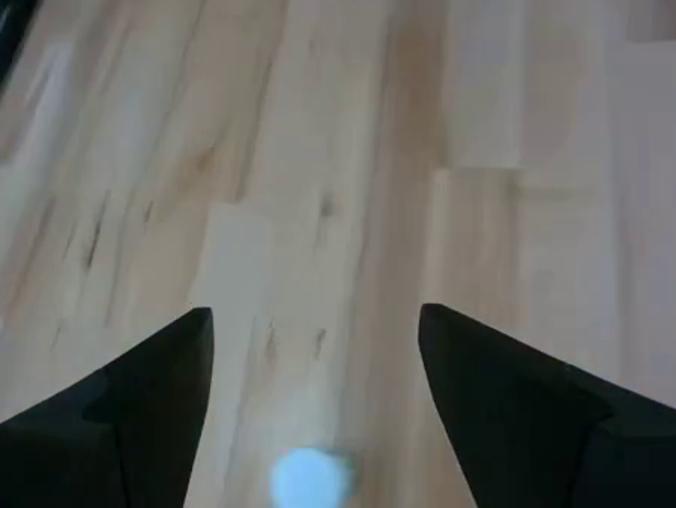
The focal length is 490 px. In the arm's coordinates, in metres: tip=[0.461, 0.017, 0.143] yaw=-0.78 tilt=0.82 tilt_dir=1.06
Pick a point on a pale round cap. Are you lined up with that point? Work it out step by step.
Pale round cap: at (308, 477)
Going straight down, the gripper lands at: (376, 403)
Offset right in the image: about -0.022 m
Offset up in the image: about -0.032 m
Image right, in the arm's axes = (cos(yaw), sin(yaw)) = (cos(-0.78), sin(-0.78)) = (0.711, -0.703)
Image up, in the arm's axes = (-sin(yaw), cos(yaw)) = (0.703, 0.711)
Move = offset right * image right + offset up * image up = -0.022 * (0.711, -0.703) + (-0.032) * (0.703, 0.711) = (-0.038, -0.007) m
Goal = tip + move = (0.461, 0.017) + (-0.038, -0.007) = (0.423, 0.010) m
Length of the move = sqrt((-0.038)^2 + (-0.007)^2) = 0.039 m
Lined up (within 0.02 m)? 0.039 >= 0.02, so no
